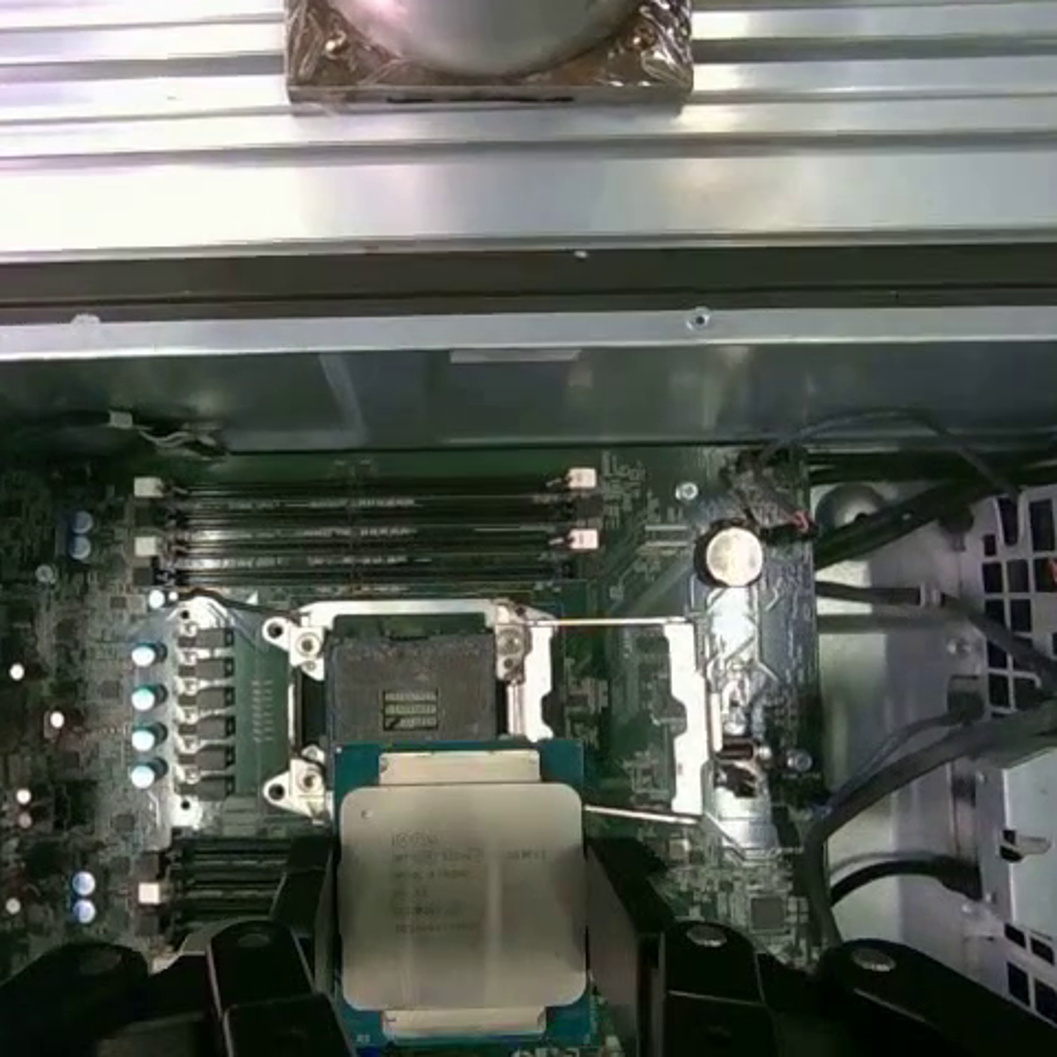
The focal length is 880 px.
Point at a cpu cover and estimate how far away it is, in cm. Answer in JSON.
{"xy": [353, 49], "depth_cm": 33.9}
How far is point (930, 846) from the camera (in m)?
0.311
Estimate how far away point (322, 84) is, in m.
0.339
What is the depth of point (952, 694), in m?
0.315
